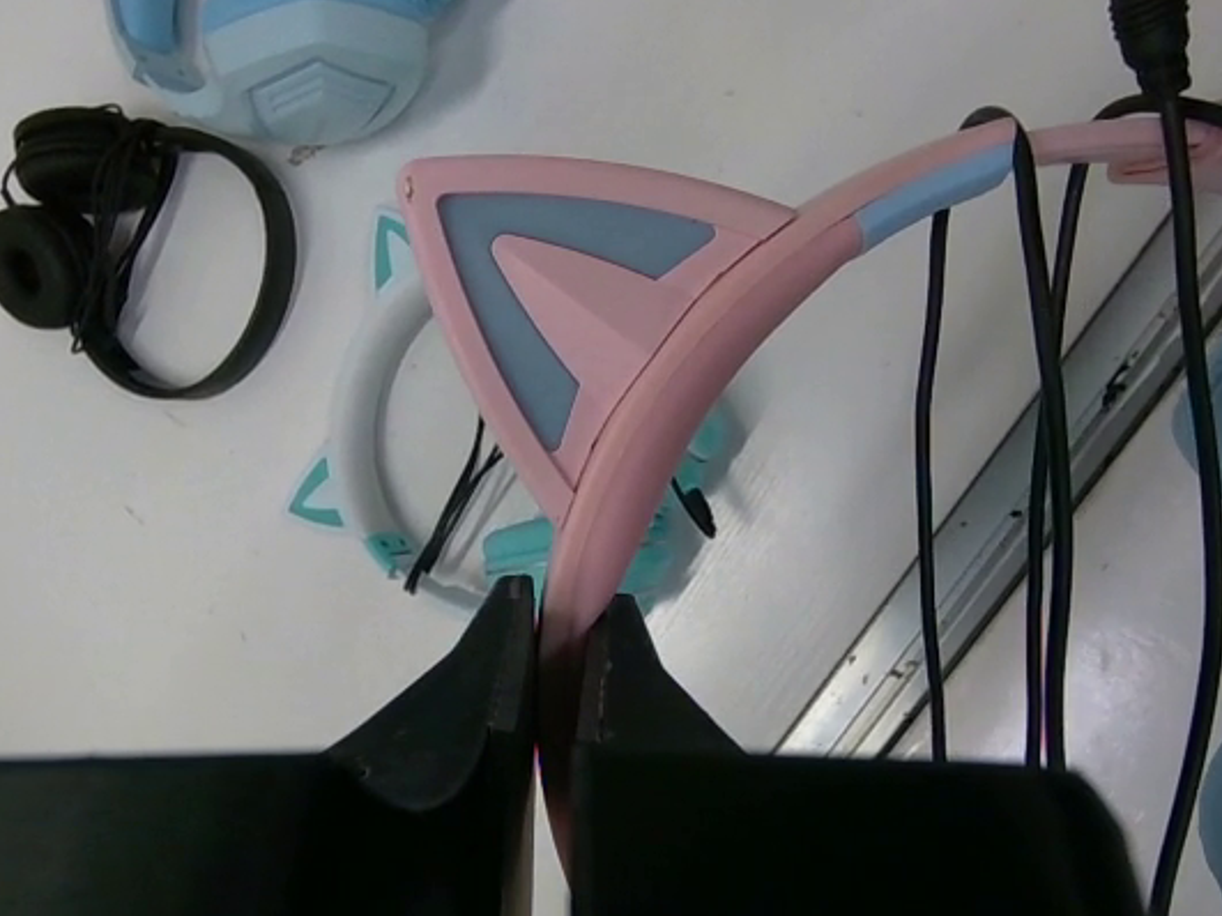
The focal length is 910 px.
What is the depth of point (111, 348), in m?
0.517
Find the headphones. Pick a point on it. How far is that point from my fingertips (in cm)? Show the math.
Where the fingertips would meet: pixel (570, 604), depth ~ 14.9 cm
Headphones: pixel (58, 270), depth ~ 48.5 cm
Forward = object depth - fingertip depth = 48.5 - 14.9 = 33.6 cm
Right of the fingertips ~ -29.1 cm
Down from the fingertips ~ -14.3 cm
Total distance = sqrt(forward**2 + right**2 + down**2) = sqrt(33.6**2 + (-29.1)**2 + (-14.3)**2) = 46.7 cm
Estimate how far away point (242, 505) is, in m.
0.513
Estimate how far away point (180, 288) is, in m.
0.519
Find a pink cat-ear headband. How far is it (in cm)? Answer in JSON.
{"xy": [604, 298], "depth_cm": 12.2}
